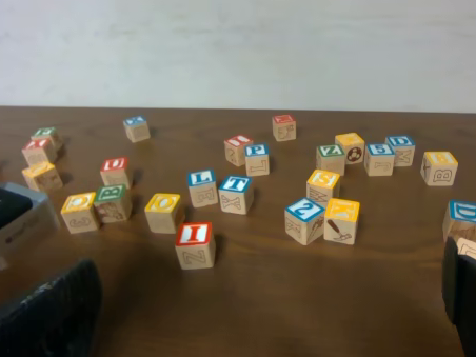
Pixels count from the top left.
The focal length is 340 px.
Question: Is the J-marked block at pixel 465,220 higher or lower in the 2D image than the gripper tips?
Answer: The J-marked block at pixel 465,220 is higher in the 2D image.

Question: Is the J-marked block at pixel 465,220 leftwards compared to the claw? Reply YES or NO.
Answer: NO

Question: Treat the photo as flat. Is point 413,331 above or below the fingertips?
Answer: Point 413,331 appears below the fingertips in the photo.

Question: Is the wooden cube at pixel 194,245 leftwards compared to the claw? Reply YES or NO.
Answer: YES

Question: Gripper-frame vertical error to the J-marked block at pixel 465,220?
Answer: Go 11 centimeters down.

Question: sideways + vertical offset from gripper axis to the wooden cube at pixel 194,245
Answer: Move the gripper 7 centimeters left and 12 centimeters down.

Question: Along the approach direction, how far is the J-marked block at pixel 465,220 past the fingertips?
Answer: About 20 centimeters along the axis.

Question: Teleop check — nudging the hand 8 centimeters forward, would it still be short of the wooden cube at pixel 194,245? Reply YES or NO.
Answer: YES

